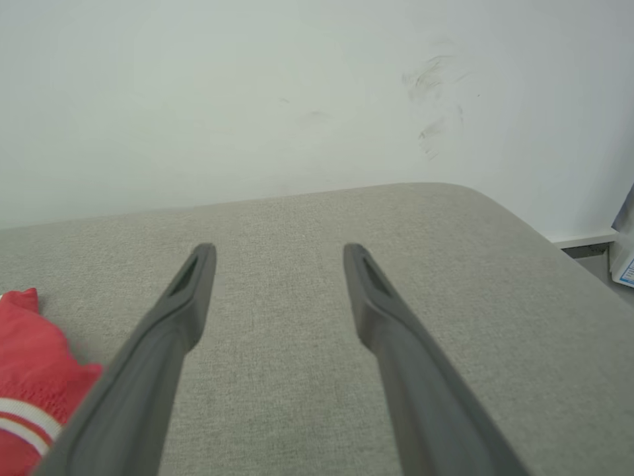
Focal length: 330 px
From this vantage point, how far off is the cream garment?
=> I don't see a cream garment.
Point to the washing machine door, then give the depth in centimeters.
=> I don't see the washing machine door anywhere in the frame.
